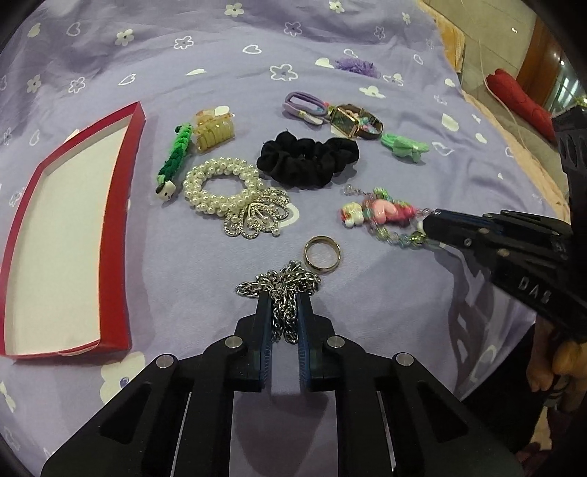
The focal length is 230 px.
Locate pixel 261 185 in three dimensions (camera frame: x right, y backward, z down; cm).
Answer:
(-1.6, -16.7, -4.2)

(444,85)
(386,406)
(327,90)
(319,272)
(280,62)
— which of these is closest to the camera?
(386,406)

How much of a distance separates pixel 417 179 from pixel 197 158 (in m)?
0.213

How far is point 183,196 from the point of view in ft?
0.546

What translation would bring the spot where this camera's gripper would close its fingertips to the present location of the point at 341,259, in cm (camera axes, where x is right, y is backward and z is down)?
(3.8, -1.2, -2.3)

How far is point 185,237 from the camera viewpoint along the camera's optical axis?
147 millimetres

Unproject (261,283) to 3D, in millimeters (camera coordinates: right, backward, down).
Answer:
(-13, -131, 25)

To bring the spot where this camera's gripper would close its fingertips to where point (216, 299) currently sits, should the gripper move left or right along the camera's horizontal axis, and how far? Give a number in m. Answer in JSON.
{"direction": "left", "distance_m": 0.039}

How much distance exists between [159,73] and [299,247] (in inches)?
15.34

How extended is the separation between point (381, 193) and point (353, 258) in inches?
2.58

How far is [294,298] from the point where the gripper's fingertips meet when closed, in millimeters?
9

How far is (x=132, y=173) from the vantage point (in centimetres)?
17.9

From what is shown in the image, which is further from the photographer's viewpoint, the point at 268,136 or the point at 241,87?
the point at 241,87

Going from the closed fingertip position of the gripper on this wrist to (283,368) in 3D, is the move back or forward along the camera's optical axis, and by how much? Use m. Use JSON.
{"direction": "back", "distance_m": 0.024}

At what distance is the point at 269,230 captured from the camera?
0.499 ft

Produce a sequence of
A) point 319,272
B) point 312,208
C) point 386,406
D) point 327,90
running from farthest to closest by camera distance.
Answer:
1. point 327,90
2. point 312,208
3. point 319,272
4. point 386,406

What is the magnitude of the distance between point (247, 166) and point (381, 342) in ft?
0.525

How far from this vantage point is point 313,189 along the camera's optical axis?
0.176 metres

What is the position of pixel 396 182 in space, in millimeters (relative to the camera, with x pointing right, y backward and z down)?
(104, -186, -55)

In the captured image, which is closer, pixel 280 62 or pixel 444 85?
pixel 280 62

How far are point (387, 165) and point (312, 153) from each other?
8.0 centimetres

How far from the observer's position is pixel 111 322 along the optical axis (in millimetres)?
94

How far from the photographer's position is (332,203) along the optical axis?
16.9 cm

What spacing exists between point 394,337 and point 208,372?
0.341 ft

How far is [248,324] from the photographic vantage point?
0.094 meters

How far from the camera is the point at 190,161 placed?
189 mm

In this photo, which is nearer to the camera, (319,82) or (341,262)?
(341,262)
